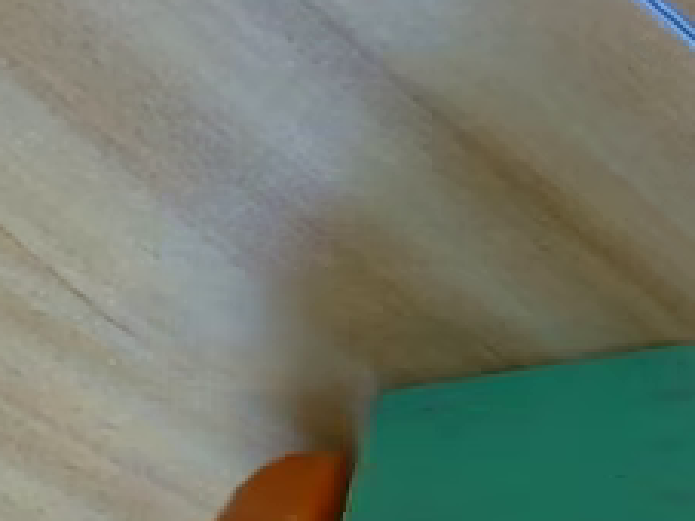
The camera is 12.3 cm above the tabletop.
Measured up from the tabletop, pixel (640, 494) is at 2.9 cm.
